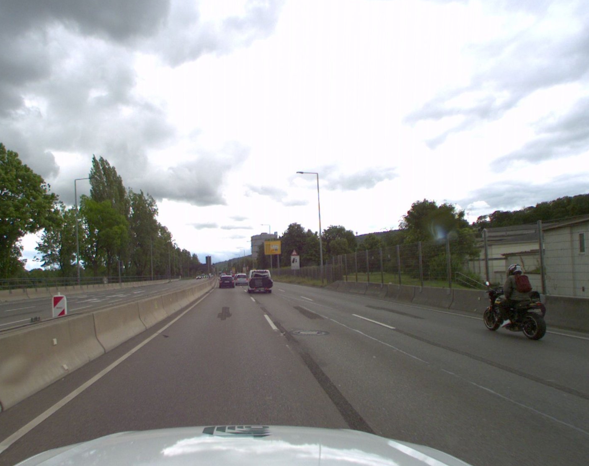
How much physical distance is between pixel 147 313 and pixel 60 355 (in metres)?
6.11

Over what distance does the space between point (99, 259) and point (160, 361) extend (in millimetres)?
53536

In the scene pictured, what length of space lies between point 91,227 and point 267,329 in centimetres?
5121

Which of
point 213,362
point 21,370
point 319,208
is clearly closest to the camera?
point 21,370

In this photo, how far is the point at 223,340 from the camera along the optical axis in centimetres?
914

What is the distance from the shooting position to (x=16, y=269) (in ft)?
110

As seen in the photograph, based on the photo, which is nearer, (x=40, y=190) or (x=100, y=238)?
(x=40, y=190)

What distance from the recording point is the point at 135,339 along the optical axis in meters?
9.00

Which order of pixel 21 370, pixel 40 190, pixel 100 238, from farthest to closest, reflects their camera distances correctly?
pixel 100 238 → pixel 40 190 → pixel 21 370

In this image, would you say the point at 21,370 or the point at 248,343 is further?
the point at 248,343

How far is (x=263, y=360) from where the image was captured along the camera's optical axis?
7.11m

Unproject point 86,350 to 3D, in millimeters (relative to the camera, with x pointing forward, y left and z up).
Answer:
(6638, 3723, -2060)

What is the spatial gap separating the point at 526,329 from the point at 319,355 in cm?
519

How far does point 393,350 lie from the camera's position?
815cm

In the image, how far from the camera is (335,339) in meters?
9.46

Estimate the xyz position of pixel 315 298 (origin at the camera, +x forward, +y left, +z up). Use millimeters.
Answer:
(24958, -1100, -3957)

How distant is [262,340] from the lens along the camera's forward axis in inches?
358

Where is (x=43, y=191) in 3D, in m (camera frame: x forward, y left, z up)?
(33.25, 22.14, 3.74)

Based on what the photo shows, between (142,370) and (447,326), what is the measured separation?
28.8ft

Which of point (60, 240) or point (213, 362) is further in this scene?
point (60, 240)

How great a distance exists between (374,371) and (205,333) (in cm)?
525

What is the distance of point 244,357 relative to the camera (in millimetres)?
7146

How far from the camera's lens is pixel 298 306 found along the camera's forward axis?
19230mm
